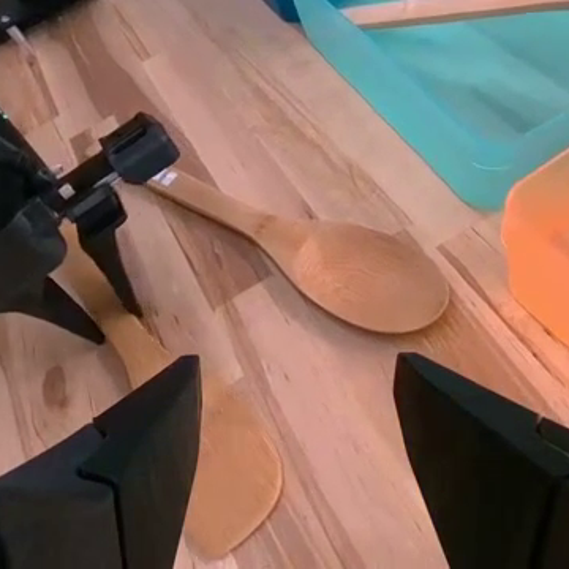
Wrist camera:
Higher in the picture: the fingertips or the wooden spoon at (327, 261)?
The wooden spoon at (327, 261) is higher in the picture.
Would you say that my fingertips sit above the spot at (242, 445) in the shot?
Yes.
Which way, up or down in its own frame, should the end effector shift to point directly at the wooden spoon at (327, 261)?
To aim directly at the wooden spoon at (327, 261), the end effector must shift, in its own frame, down.
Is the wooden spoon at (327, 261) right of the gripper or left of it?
To line up with the wooden spoon at (327, 261), the gripper must shift right.
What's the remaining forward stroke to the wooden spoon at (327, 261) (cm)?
Measured along the approach axis, the fingertips are short of the wooden spoon at (327, 261) by 19.2 cm.
